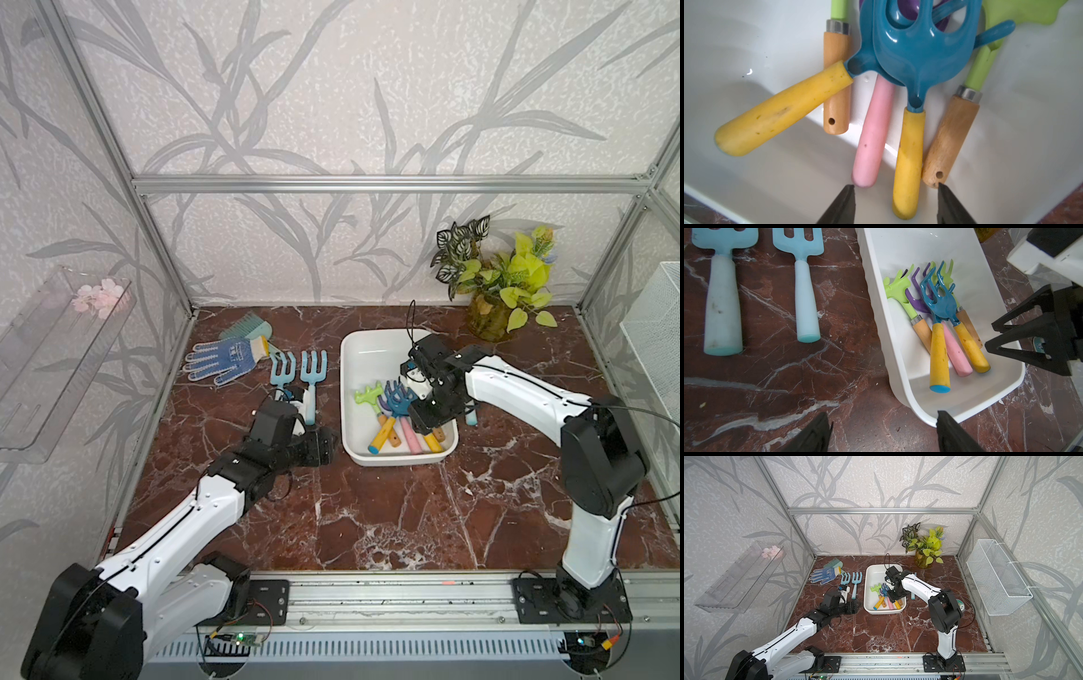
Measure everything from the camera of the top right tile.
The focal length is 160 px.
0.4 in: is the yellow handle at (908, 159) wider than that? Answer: yes
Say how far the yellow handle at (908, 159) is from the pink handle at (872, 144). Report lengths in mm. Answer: 33 mm
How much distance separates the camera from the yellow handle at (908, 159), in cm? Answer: 12.9 cm
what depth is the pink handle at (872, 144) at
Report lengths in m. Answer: 0.136 m
